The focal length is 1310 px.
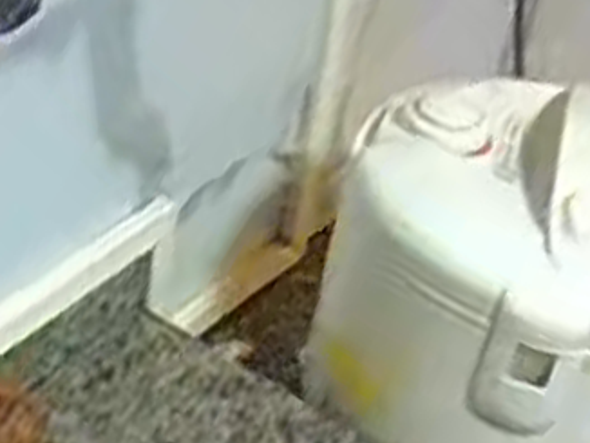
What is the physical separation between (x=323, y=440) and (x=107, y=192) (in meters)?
0.210

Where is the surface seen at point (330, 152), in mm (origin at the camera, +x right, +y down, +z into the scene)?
(30, -58, 1114)

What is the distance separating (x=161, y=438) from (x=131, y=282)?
121mm

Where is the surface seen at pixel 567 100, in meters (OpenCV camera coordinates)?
(0.186, -0.083, 0.915)

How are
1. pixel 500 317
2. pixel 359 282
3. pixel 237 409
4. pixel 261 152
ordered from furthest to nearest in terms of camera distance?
pixel 261 152
pixel 359 282
pixel 237 409
pixel 500 317

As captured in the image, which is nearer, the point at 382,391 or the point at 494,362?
the point at 494,362

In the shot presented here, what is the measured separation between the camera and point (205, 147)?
1117mm

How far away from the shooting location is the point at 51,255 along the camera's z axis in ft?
2.902

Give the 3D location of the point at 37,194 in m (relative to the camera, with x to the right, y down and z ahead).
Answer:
(-0.169, -0.018, 0.853)

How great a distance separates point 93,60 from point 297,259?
1.195 ft

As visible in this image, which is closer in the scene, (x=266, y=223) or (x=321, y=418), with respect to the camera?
(x=321, y=418)

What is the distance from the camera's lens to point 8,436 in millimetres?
730

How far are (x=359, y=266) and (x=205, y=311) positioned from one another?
0.568ft

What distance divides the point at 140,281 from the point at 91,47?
0.180 meters

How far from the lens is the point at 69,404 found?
0.778 m

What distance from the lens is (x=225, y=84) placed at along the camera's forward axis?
3.583 ft

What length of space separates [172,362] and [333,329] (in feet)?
0.623

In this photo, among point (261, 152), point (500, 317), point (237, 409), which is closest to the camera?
point (500, 317)

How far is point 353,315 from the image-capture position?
0.964 m

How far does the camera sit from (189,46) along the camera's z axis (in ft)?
3.608

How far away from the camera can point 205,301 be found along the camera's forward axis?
1.040 meters

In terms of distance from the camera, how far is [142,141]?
82.7cm

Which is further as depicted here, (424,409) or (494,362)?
(424,409)
